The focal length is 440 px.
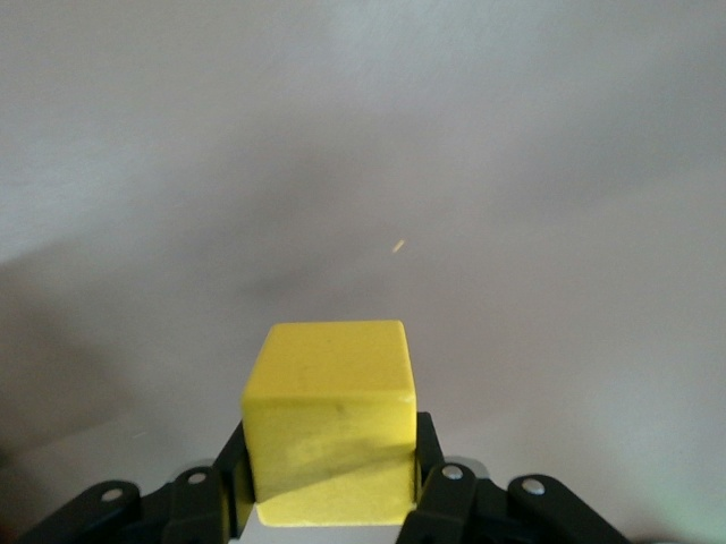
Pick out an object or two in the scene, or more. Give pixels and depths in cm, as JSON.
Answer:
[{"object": "yellow block", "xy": [329, 425], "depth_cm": 12.0}]

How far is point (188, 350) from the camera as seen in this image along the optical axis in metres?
0.374

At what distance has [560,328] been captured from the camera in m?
0.371

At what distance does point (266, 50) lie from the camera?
282 mm

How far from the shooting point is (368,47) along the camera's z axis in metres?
0.283

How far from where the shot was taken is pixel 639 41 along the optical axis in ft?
0.932

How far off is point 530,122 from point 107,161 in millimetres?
299

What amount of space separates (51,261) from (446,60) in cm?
32.9

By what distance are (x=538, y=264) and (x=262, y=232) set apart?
216mm

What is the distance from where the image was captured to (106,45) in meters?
0.279

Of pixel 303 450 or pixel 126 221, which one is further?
pixel 126 221

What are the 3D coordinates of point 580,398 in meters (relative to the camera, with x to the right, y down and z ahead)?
(0.198, 0.115, 0.402)

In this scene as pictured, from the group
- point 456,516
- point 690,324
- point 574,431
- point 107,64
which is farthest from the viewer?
point 574,431

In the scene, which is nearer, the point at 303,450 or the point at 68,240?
the point at 303,450

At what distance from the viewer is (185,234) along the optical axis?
332mm

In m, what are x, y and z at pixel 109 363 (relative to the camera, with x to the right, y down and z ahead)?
(-0.222, 0.078, 0.377)

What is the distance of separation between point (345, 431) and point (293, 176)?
23.1 centimetres

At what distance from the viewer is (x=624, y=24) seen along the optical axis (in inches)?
11.02
